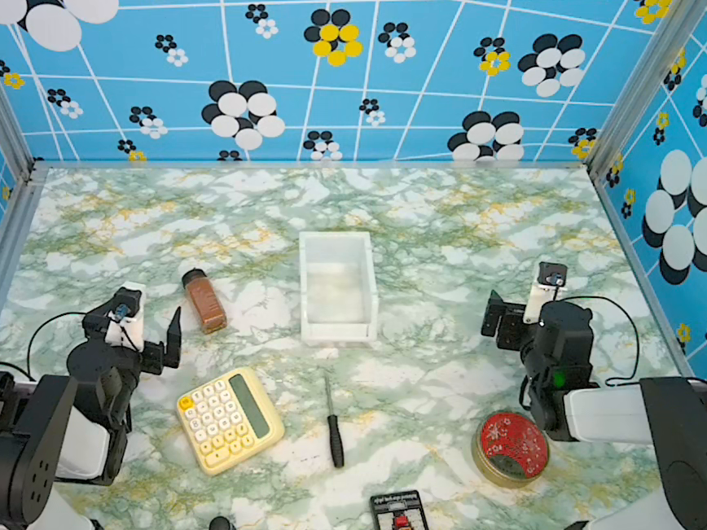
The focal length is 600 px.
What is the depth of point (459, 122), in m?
1.192
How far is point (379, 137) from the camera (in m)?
1.216
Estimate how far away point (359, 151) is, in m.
1.251
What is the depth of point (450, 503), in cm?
82.1
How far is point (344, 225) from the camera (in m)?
1.133
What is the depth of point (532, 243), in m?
1.103
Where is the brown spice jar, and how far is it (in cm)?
(208, 305), 97.4 cm
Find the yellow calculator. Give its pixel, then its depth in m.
(232, 419), 0.869 m
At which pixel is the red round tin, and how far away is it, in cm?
(509, 449), 83.0 cm
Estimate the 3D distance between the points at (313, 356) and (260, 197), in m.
0.350
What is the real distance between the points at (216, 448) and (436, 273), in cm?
48.5
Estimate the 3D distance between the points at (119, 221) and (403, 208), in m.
0.545
